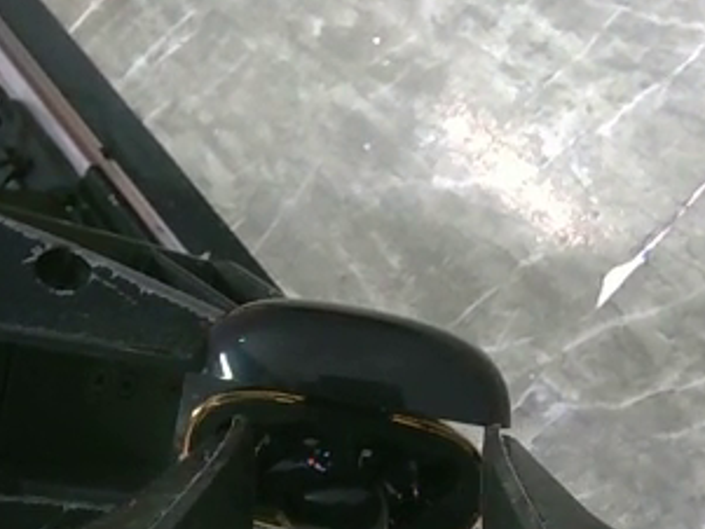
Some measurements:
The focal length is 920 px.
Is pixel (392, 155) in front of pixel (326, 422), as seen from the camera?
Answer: No
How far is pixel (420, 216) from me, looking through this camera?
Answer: ~388 mm
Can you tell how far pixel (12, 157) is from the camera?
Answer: ~545 mm
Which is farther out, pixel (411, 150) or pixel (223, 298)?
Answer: Pixel (411, 150)
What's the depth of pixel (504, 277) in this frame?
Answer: ~364 mm
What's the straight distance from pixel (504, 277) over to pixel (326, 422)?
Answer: ~223 mm
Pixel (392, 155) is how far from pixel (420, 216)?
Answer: ~30 mm
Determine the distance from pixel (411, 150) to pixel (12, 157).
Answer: ~269 mm
